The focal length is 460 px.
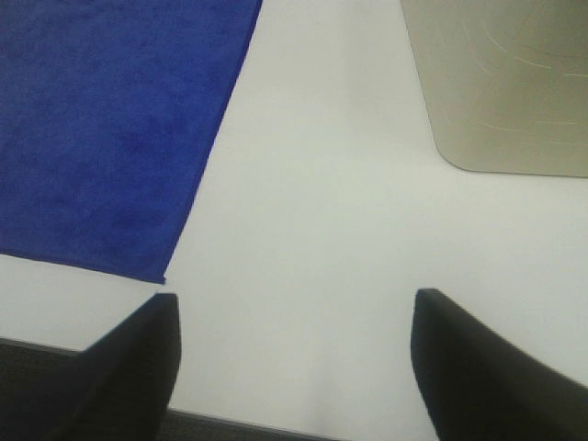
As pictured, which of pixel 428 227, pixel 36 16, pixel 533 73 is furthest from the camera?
pixel 36 16

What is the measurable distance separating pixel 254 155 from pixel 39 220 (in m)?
0.182

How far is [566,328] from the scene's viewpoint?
333 mm

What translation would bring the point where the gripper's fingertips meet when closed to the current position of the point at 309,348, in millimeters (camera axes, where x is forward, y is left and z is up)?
(209, -11, -72)

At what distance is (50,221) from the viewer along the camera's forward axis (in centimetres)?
36.5

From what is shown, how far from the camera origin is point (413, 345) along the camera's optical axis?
0.121 metres

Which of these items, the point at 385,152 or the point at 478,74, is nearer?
the point at 478,74

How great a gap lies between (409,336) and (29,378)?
0.259m

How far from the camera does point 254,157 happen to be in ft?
1.367

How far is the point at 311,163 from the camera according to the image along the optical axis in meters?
0.416

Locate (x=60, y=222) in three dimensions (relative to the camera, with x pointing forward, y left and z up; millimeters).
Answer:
(366, 184, -14)

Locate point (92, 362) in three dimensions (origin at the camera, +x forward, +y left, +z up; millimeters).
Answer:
(83, 36, -28)

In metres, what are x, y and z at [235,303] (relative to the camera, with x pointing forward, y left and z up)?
(0.344, 0.044, -0.074)

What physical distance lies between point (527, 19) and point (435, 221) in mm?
165

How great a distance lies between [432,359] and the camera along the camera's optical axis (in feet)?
0.350

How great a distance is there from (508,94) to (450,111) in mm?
67

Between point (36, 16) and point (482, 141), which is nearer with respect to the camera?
point (482, 141)

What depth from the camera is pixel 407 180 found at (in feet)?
1.316

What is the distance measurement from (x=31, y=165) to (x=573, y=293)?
0.443 metres

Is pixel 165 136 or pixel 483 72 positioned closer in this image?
pixel 483 72

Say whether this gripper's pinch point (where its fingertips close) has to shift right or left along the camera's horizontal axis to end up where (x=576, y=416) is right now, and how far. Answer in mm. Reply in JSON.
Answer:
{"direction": "right", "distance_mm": 40}

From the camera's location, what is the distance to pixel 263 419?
303 mm

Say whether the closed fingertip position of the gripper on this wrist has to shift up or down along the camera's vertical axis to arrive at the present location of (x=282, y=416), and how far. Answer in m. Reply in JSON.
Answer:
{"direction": "down", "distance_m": 0.108}

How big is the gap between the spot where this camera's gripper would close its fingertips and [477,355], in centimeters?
4.9

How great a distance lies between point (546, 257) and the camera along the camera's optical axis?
1.190 feet

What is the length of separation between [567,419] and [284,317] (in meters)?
0.286

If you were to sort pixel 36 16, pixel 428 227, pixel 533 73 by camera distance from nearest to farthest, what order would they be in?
pixel 533 73 → pixel 428 227 → pixel 36 16
